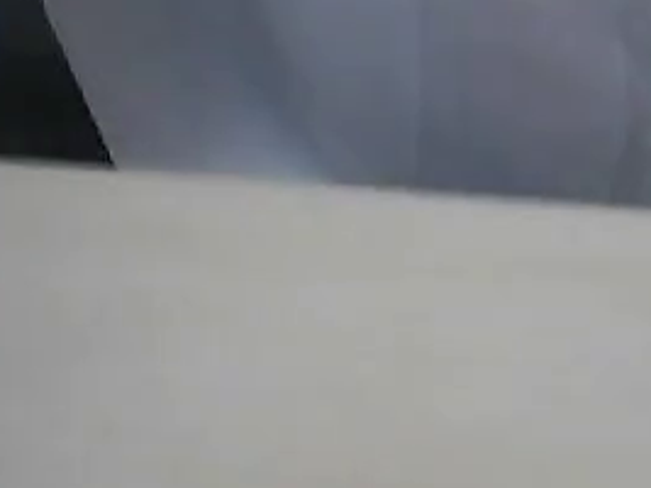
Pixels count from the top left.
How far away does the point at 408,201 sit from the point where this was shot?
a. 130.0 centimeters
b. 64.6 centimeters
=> b.
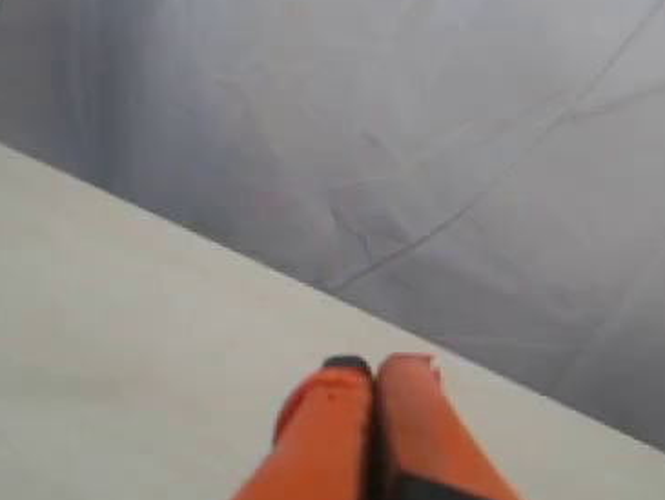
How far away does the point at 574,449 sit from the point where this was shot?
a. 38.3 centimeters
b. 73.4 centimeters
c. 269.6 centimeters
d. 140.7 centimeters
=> b.
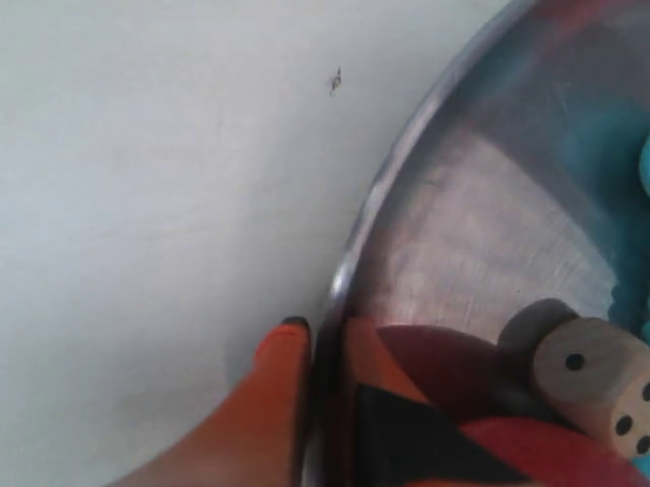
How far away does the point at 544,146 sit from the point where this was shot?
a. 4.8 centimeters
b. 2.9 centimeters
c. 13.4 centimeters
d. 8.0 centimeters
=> c.
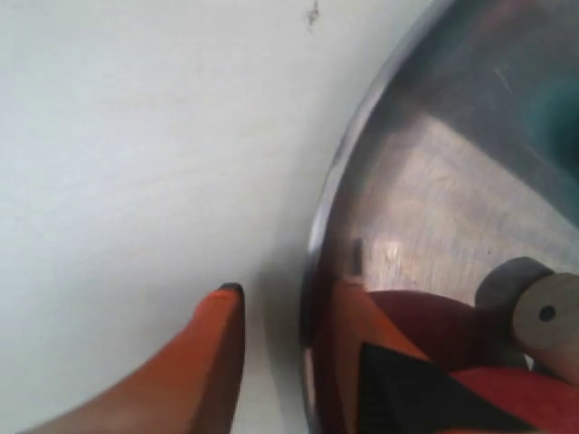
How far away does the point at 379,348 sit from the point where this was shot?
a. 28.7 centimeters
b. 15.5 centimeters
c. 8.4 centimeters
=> c.
